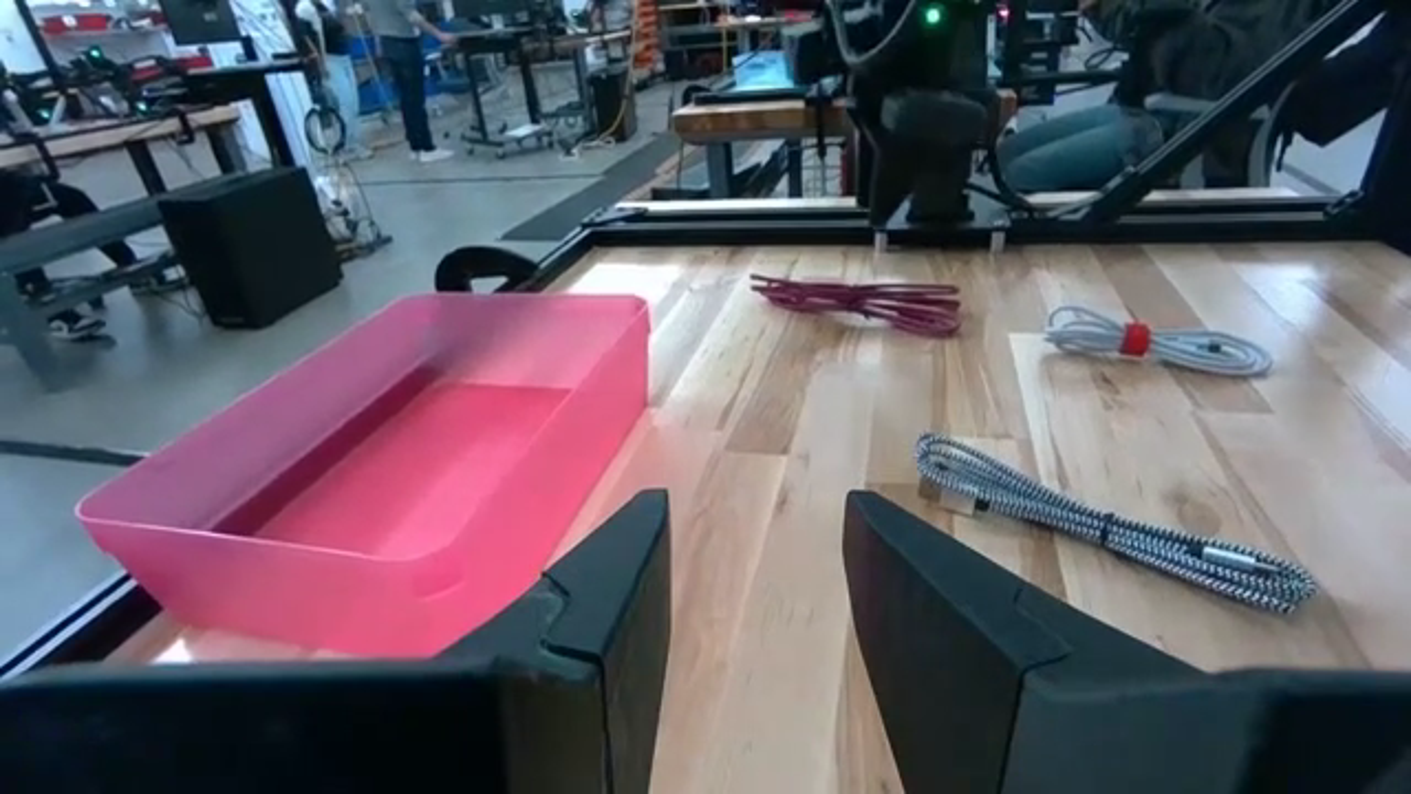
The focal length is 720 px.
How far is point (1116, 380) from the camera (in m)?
0.434
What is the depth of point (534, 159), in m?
5.158
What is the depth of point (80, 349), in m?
2.998
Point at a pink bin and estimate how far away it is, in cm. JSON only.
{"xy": [397, 477], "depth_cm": 41.0}
